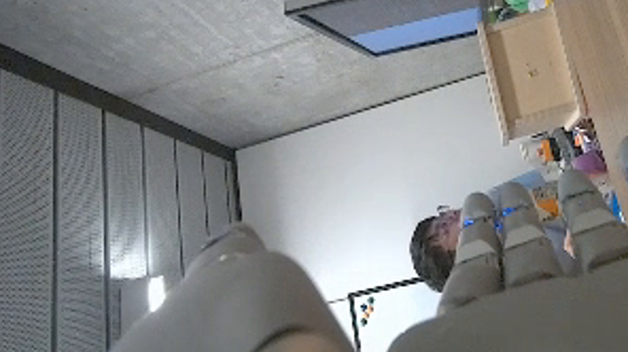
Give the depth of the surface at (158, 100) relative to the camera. about 7 ft
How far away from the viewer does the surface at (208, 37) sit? about 6 ft
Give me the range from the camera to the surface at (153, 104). about 7 ft
